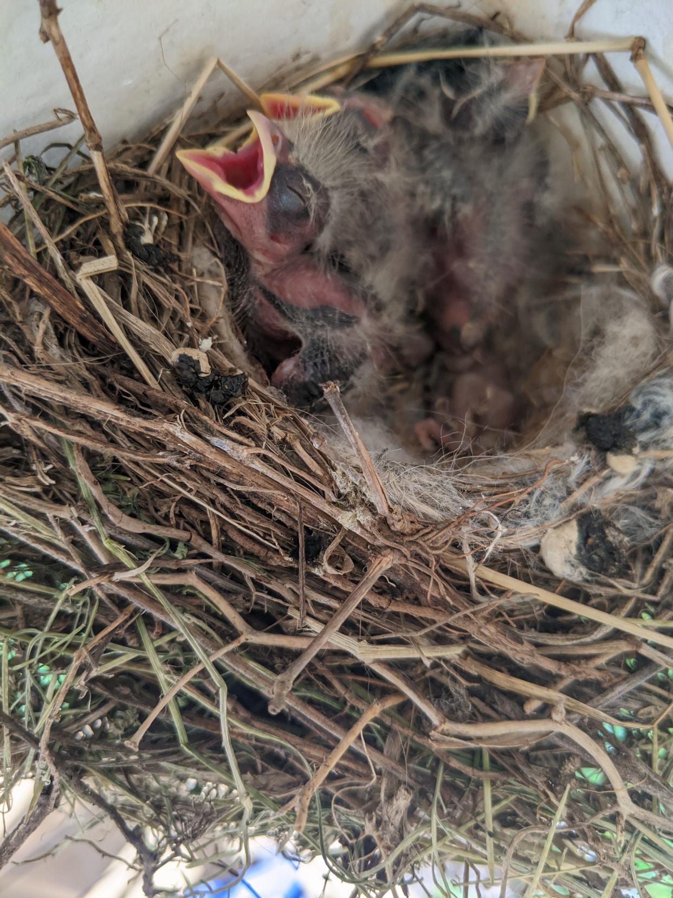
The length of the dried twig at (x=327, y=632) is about 0.026m.
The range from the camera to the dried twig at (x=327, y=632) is 0.108m.
